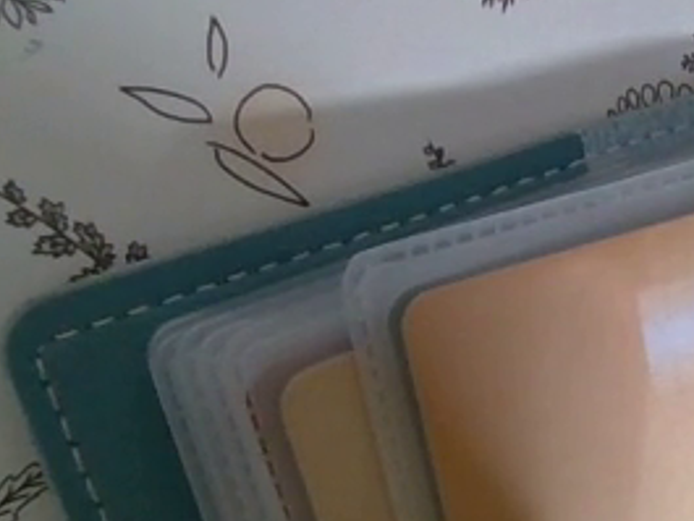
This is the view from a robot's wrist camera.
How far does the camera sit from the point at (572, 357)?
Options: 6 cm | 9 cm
9 cm
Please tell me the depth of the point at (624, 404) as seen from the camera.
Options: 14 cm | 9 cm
9 cm
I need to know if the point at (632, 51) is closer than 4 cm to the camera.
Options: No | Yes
No
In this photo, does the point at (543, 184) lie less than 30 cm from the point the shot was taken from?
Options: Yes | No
Yes
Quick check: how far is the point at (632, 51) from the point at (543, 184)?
2 cm
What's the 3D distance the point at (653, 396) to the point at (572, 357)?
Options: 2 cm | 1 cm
1 cm
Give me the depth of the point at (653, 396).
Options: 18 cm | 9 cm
9 cm
